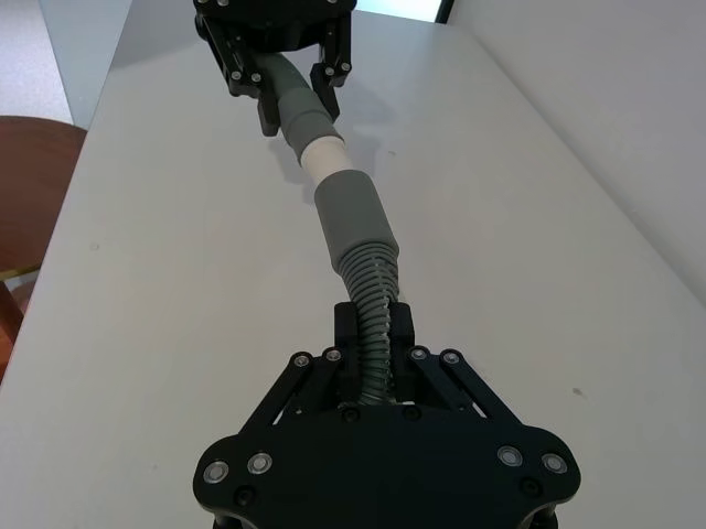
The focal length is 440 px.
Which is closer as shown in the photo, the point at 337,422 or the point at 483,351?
the point at 337,422

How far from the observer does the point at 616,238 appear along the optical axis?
387 mm

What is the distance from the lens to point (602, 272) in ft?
1.16

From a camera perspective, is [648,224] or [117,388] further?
[648,224]

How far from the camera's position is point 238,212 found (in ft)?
1.01

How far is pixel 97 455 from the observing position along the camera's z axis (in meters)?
0.18

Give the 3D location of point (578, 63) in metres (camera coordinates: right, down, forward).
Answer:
(0.259, -0.233, 0.498)

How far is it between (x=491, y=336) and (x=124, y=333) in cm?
22.1

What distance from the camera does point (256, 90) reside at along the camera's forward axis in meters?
0.23

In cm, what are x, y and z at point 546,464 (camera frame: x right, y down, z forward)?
(4.6, 4.8, 10.3)

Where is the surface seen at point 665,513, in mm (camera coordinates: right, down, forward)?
(164, 132, 228)

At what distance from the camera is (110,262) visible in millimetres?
259

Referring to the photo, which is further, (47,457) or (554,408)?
(554,408)

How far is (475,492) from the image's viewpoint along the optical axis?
96mm

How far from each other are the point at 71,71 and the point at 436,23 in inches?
27.25

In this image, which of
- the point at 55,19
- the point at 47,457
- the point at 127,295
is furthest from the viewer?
the point at 55,19

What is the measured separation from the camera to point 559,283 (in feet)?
1.09

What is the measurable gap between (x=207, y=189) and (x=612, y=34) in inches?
17.38

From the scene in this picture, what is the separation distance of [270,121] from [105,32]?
774mm

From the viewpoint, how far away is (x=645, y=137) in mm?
425

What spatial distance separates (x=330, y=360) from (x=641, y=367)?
0.822 feet

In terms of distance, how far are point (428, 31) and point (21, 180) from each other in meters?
0.63

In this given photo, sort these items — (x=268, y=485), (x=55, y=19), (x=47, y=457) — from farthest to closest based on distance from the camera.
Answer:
1. (x=55, y=19)
2. (x=47, y=457)
3. (x=268, y=485)
